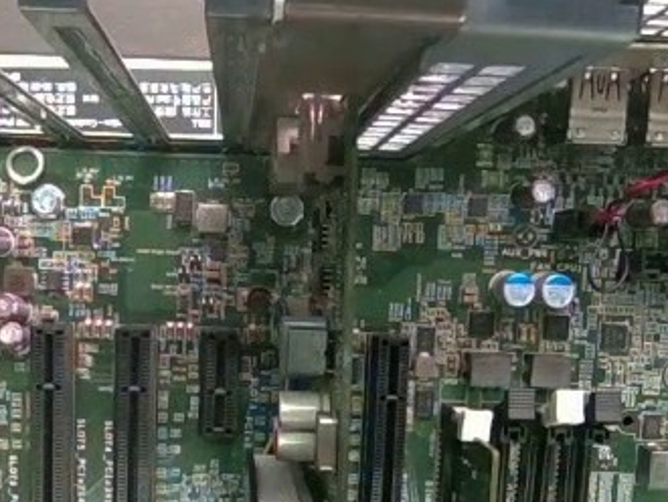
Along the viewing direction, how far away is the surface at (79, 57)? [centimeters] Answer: About 10.8 centimeters.
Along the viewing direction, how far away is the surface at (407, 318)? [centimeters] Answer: About 20.0 centimeters.
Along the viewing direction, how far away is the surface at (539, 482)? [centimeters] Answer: About 20.1 centimeters.
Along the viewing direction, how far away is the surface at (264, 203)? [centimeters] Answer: About 19.6 centimeters.
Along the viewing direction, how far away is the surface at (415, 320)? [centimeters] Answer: About 20.0 centimeters.
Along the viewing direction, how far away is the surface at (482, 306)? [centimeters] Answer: About 20.2 centimeters.
